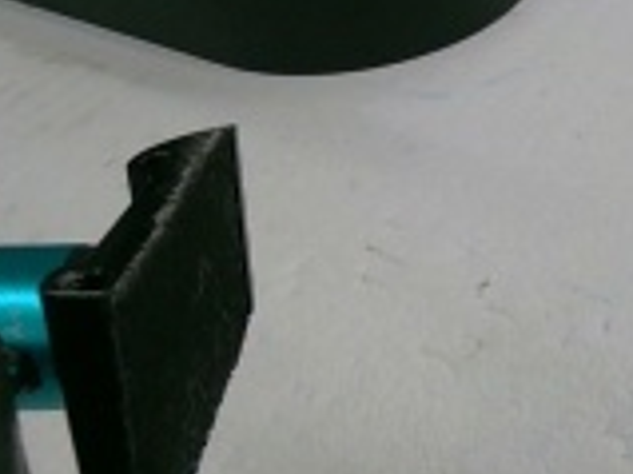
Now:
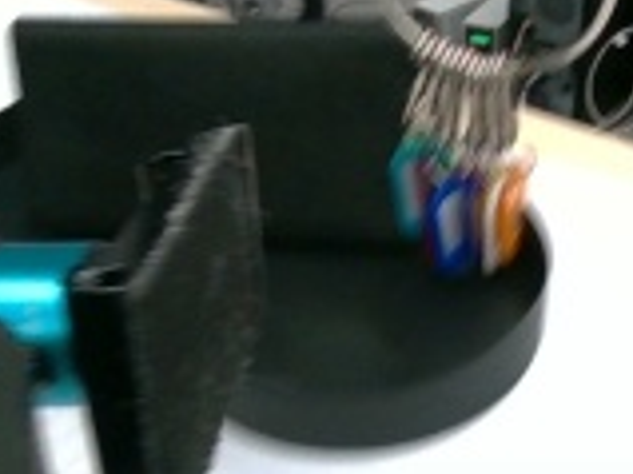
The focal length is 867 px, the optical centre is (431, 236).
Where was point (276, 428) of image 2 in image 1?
[270, 50]
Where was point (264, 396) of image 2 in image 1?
[253, 9]
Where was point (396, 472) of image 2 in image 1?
[393, 82]
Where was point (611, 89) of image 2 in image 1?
out of view
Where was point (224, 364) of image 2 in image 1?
on the gripper
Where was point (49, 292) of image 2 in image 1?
on the gripper
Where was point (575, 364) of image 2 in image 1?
out of view
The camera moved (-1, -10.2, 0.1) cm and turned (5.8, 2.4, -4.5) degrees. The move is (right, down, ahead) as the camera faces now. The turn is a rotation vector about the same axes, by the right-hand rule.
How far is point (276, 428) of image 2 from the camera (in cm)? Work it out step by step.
Same point in image 1: (270, 50)
Lens distortion: small
Without the rotation = (270, 50) rotated by (-5.8, -2.4, 4.5) degrees = (247, 126)
Parallax in y = 126 - 428 = -302 px
Pixels from centre = 126 - 236 = -110 px
Depth = (focal length · move down - pixels from centre · move ahead) / parallax = (867 · (-10.2) - (-110) · 0.1) / (-302) = (-8843.4 - (-11)) / (-302) = -8832.4 / (-302) = 29.2 cm
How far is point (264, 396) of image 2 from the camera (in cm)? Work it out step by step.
Same point in image 1: (253, 9)
Lens distortion: small
Without the rotation = (253, 9) rotated by (-5.8, -2.4, 4.5) degrees = (234, 85)
Parallax in y = 85 - 396 = -311 px
Pixels from centre = 85 - 236 = -151 px
Depth = (focal length · move down - pixels from centre · move ahead) / parallax = (867 · (-10.2) - (-151) · 0.1) / (-311) = (-8843.4 - (-15.1)) / (-311) = -8828.3 / (-311) = 28.4 cm
